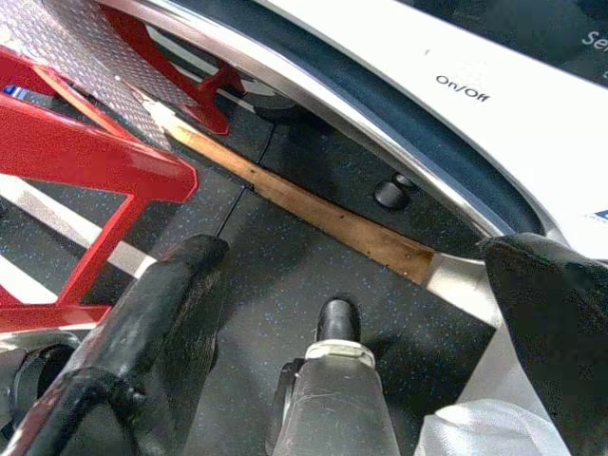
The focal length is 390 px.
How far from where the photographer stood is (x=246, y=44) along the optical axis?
5.95 inches

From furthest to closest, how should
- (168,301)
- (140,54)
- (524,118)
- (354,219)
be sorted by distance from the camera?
1. (354,219)
2. (140,54)
3. (524,118)
4. (168,301)

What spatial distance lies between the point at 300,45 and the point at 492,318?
0.578m

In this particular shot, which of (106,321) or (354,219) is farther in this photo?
(354,219)

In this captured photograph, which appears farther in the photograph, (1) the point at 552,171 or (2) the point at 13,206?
(2) the point at 13,206

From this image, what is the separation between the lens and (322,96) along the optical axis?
14.4 centimetres

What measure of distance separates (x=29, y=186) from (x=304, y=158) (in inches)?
19.99

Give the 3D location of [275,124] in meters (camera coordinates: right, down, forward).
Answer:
(-0.050, -0.167, 0.651)

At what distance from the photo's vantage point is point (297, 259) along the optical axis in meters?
0.651

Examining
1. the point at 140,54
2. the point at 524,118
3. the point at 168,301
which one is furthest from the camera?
the point at 140,54

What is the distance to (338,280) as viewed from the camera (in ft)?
2.110

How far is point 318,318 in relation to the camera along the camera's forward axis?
2.063 ft

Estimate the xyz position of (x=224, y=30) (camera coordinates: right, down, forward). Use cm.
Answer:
(-3.2, -7.6, 15.2)

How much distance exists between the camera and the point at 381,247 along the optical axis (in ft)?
2.088

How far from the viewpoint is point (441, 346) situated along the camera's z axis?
611mm

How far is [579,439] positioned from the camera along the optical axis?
0.071 metres

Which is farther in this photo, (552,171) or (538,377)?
(552,171)

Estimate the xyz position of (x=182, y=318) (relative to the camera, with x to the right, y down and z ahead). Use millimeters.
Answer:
(-20, 16, 64)

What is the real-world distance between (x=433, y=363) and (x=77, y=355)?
2.089 feet

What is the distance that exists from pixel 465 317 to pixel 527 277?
0.584 metres

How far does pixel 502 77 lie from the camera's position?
4.24 inches

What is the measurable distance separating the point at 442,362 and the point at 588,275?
605 mm
